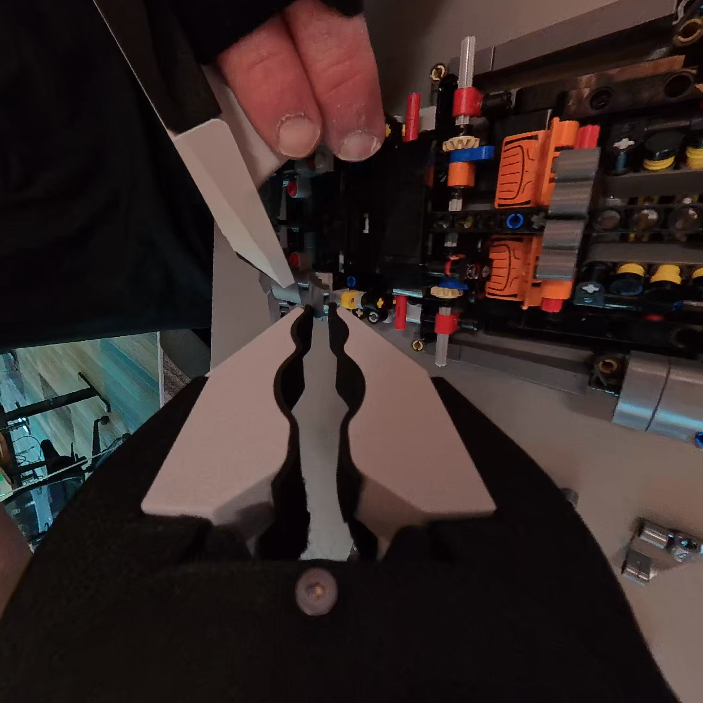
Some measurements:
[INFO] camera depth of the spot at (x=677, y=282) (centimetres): 10.3
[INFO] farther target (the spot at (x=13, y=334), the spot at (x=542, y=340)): spot at (x=13, y=334)
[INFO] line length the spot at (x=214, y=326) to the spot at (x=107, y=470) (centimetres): 24.3
